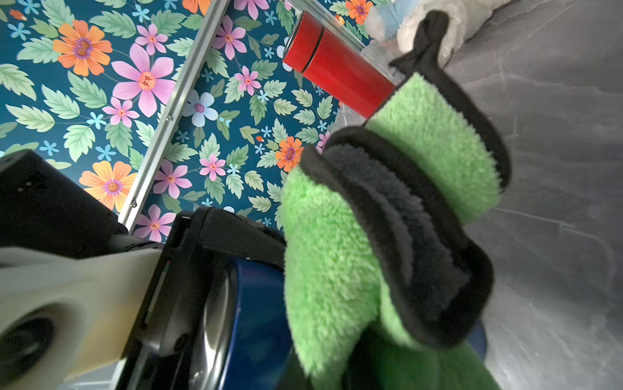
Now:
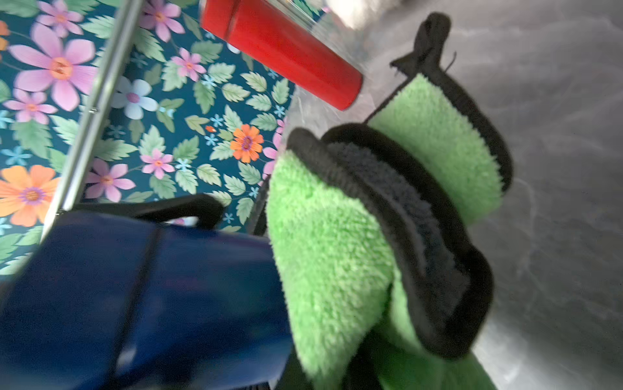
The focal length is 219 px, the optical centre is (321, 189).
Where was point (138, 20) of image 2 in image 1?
[211, 41]
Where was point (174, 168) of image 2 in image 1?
[226, 172]
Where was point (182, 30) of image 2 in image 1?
[245, 50]
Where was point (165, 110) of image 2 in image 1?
[224, 120]
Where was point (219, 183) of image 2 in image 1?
[262, 189]
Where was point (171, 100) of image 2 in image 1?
[230, 111]
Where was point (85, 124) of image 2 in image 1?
[161, 130]
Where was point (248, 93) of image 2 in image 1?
[296, 107]
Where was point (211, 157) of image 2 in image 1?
[258, 164]
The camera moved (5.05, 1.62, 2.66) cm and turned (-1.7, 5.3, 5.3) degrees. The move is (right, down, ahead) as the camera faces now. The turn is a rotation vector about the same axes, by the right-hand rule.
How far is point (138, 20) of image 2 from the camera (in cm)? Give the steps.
Same point in image 1: (211, 41)
Lens distortion: small, but non-square pixels can throw off triangulation
Estimated depth ≈ 48.7 cm
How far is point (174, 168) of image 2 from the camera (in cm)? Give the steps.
Same point in image 1: (226, 172)
Lens distortion: small
With the camera's turn undone = (226, 172) rotated by (1.7, -5.3, -5.3) degrees = (199, 175)
Parallax in x = 199 − 174 = 25 px
Pixels from centre = 199 − 321 = -122 px
Depth = (focal length × move right − pixels from centre × move ahead) ÷ parallax = (219 × 5.05 − (-122) × 2.66) ÷ 25 = (1105.95 − (-324.52)) ÷ 25 = 1430.47 ÷ 25 = 57.2 cm
